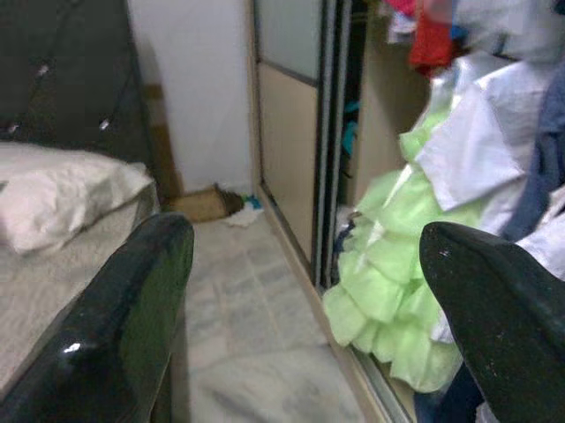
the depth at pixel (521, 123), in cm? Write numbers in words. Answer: Fifty-two centimetres.
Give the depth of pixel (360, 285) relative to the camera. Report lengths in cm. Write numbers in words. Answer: Seventy-two centimetres.
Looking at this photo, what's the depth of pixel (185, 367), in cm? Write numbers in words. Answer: Ninety-seven centimetres.
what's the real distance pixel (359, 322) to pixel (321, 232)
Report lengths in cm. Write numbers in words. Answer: Thirty-six centimetres.
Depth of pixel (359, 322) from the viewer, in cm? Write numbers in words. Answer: Seventy-one centimetres.
